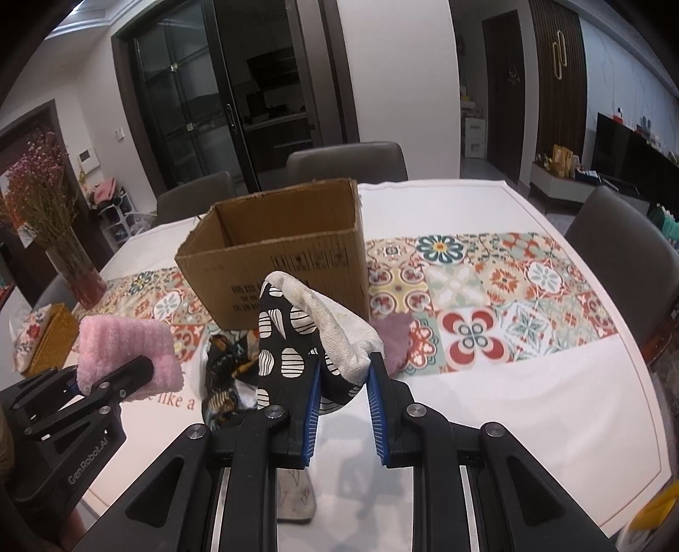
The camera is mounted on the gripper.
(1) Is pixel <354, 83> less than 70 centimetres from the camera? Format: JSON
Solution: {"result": false}
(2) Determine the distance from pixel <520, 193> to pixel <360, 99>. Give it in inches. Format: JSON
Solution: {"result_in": 80.0}
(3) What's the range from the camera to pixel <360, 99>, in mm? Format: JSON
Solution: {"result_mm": 1139}
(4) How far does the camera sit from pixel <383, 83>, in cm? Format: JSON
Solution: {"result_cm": 106.0}
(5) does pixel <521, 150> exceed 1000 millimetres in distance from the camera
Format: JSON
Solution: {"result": true}
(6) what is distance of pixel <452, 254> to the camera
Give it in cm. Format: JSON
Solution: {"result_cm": 44.2}
